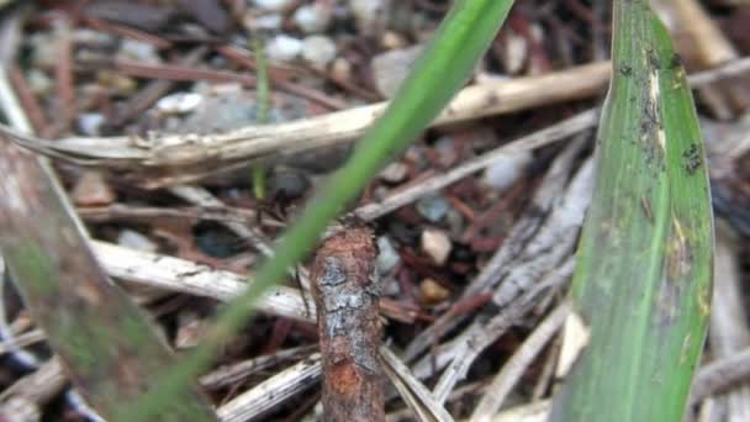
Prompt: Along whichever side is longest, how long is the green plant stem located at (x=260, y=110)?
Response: 0.027 m.

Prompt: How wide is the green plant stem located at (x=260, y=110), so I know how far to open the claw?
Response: 0.002 m.

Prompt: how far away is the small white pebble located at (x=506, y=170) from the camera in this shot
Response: 0.242 m.

